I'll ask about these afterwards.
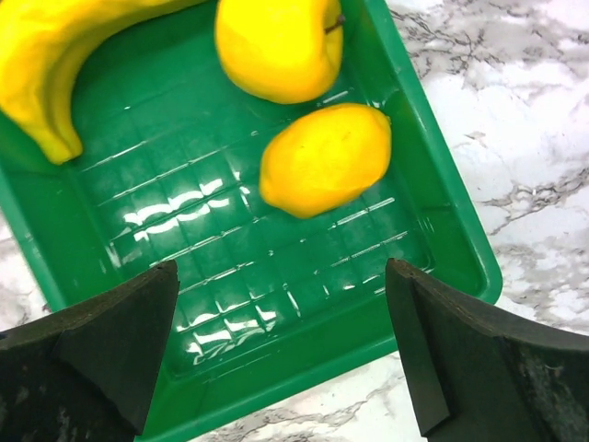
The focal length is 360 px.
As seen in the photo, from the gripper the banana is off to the left.
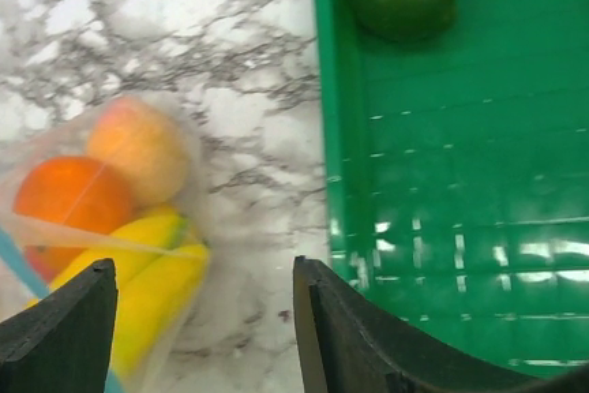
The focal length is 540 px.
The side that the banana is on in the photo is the left.
